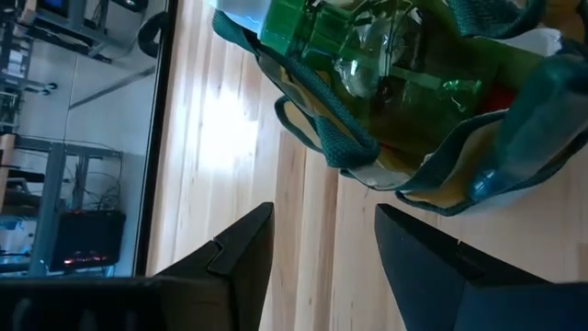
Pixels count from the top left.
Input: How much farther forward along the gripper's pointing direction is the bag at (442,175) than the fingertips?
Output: Roughly 0.026 m ahead of the tips.
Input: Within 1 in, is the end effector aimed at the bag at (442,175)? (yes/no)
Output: no
